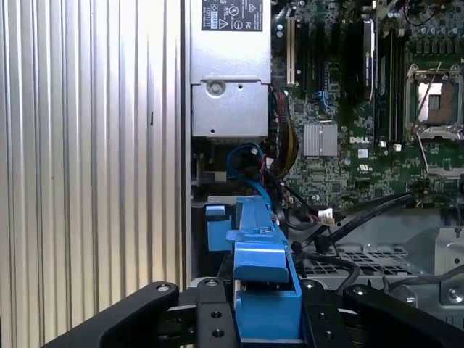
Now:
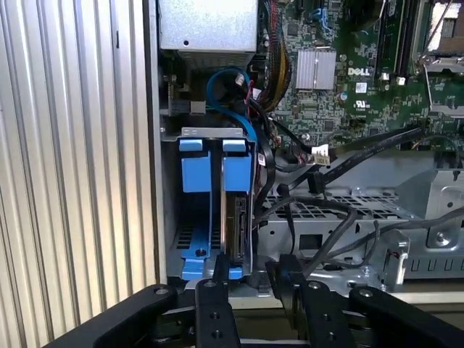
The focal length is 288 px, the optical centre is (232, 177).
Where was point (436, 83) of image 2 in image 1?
[431, 148]
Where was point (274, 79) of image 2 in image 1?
[284, 151]
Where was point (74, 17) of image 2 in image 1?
[118, 103]
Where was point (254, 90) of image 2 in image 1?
[268, 159]
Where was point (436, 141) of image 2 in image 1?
[439, 199]
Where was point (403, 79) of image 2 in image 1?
[399, 146]
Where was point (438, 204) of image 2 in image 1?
[445, 261]
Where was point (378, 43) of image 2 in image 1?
[373, 115]
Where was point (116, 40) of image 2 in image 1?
[150, 118]
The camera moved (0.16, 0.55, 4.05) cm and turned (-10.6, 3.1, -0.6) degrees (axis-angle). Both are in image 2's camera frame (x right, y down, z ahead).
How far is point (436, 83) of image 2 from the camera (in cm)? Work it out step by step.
Same point in image 1: (431, 148)
Lens distortion: small
Corrected for the turn = (431, 148) rotated by (10.6, -3.1, 0.6) degrees = (416, 97)
Shift in x = 416 - 436 = -20 px
Pixels from centre = 416 - 232 = 184 px
Depth = (focal length * move right - pixels from centre * move ahead) / shift = (288 * 0.16 - 184 * 4.05) / (-20) = (46.08 - 745.2) / (-20) = -699.12 / (-20) = 35.0 cm
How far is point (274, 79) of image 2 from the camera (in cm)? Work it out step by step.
Same point in image 1: (284, 151)
Lens distortion: small
Corrected for the turn = (284, 151) rotated by (10.6, -3.1, 0.6) degrees = (270, 97)
Shift in y = 97 - 79 = 18 px
Pixels from centre = 97 - 177 = -80 px
Depth = (focal length * move down - pixels from centre * move ahead) / shift = (288 * 0.55 - (-80) * 4.05) / 18 = (158.4 - (-324)) / 18 = 482.4 / 18 = 26.8 cm
